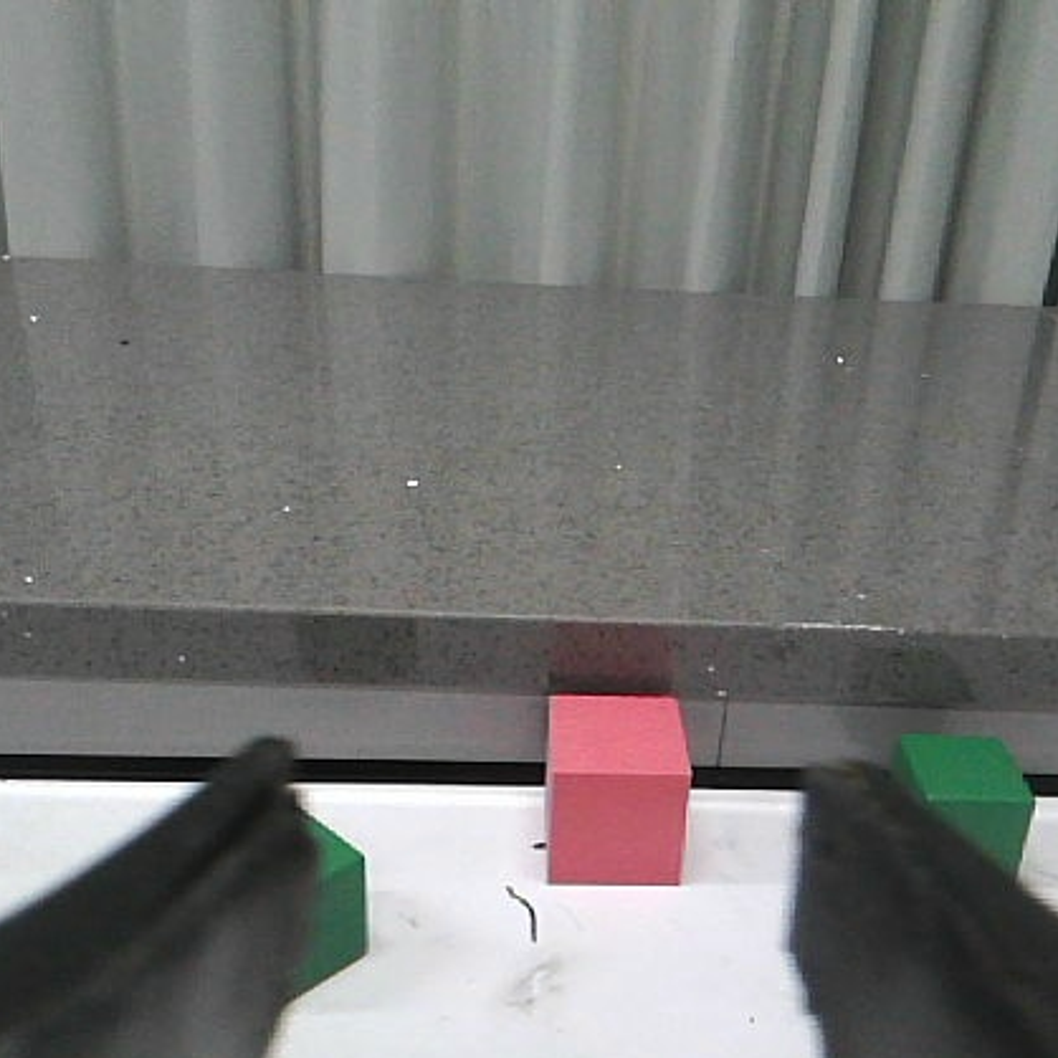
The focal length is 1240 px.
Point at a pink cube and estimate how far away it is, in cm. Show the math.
Location: (618, 753)
Edge pixels: (618, 697), (618, 882)
Span in the image = 882 - 697 = 185 px
Real span ≈ 8.1 cm
Depth = focal length * real span / span in the image = 1240 * 8.1 / 185 = 54.3 cm
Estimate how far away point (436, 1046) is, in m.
0.462
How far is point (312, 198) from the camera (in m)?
1.139
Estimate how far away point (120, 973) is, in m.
0.079
